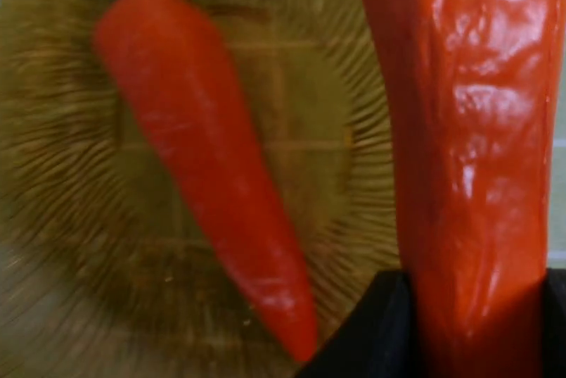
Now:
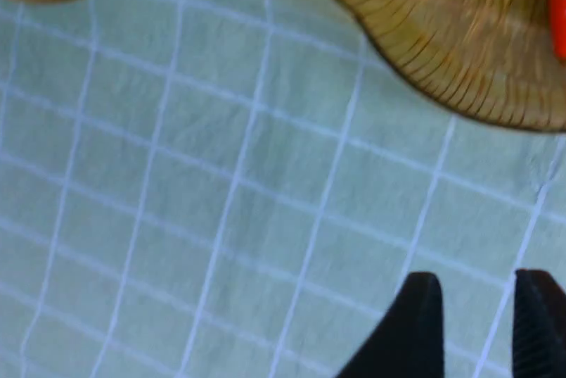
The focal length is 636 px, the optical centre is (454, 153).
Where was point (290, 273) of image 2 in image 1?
out of view
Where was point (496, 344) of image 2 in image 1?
out of view
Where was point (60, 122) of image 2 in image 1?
out of view
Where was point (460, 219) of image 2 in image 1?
out of view
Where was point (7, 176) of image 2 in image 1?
out of view
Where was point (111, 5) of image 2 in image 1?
out of view
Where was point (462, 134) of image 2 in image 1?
out of view
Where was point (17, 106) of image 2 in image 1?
out of view
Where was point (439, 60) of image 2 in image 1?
out of view
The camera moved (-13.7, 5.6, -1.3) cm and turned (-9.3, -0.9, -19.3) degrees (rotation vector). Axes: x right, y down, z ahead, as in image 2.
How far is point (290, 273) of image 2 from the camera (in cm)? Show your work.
In image 1: out of view, so can't triangulate
Depth by eye: about 31.8 cm
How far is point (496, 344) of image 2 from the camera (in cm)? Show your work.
In image 1: out of view, so can't triangulate
Depth by eye: about 29.6 cm
